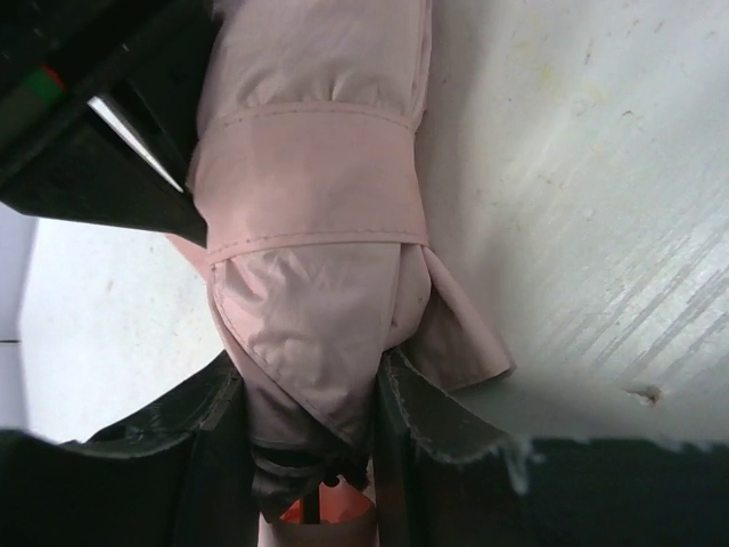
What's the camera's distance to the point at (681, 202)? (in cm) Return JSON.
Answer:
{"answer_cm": 9.7}
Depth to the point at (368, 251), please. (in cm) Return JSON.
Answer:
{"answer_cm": 10.9}
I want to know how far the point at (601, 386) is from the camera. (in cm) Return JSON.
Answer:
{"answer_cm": 10.6}
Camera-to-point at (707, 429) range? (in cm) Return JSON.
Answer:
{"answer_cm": 9.2}
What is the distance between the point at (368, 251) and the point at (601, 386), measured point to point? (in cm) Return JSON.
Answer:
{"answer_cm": 5.7}
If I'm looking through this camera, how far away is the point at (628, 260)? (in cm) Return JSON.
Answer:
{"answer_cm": 10.4}
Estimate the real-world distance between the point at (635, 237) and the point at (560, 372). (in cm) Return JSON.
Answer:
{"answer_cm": 3.3}
